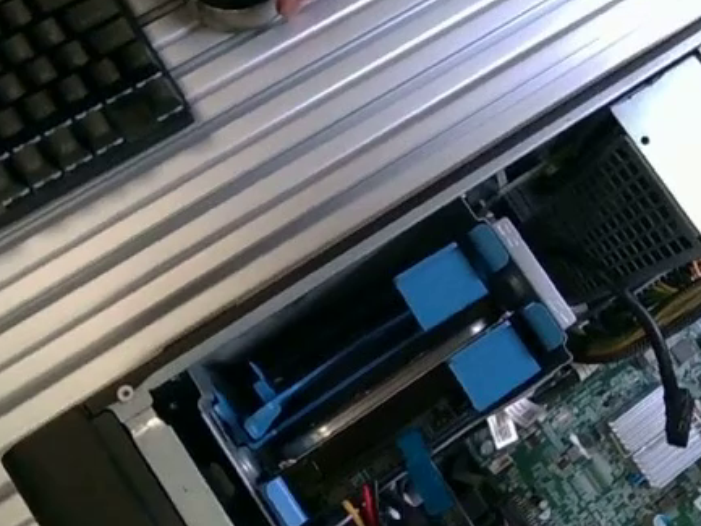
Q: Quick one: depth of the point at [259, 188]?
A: Its depth is about 391 millimeters.
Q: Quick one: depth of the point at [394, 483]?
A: Its depth is about 202 millimeters.
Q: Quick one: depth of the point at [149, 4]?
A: Its depth is about 409 millimeters.
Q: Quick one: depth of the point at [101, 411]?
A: Its depth is about 189 millimeters.
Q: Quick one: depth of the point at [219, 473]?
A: Its depth is about 193 millimeters.
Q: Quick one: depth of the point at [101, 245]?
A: Its depth is about 375 millimeters.
